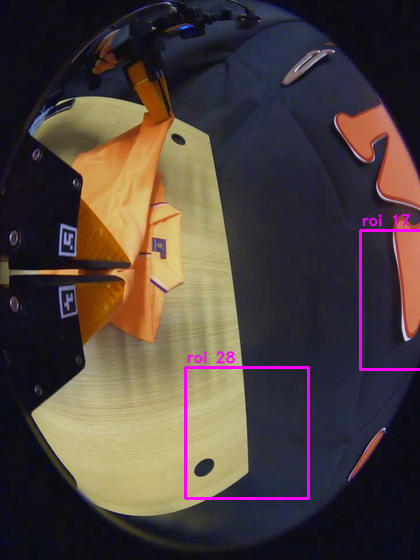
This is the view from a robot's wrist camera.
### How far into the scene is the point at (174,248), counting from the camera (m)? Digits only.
0.322

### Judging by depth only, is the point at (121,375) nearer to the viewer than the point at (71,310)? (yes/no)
no

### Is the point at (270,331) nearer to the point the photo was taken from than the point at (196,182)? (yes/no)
yes

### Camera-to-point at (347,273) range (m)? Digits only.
0.190

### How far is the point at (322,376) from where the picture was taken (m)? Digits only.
0.205

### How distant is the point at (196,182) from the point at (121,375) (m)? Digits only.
0.442

